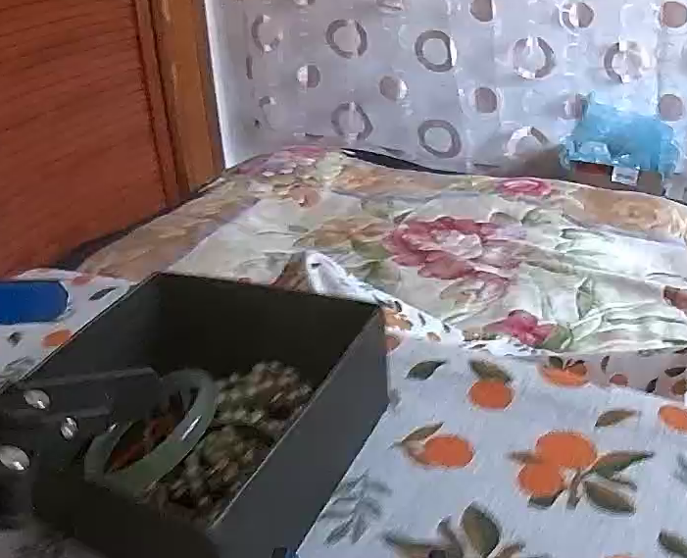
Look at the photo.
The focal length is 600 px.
<question>Tell me the distance from the camera to pixel (525, 5).</question>
<answer>It's 69.8 inches away.</answer>
<question>Tell me the distance from the camera to pixel (91, 296).</question>
<answer>It's 16.3 inches away.</answer>
<question>Tell me the distance from the camera to pixel (478, 556).</question>
<answer>It's 7.9 inches away.</answer>
<question>Tell me the distance from the camera to pixel (309, 271).</question>
<answer>It's 29.1 inches away.</answer>
<question>Tell me the distance from the camera to pixel (469, 35).</question>
<answer>It's 74.6 inches away.</answer>
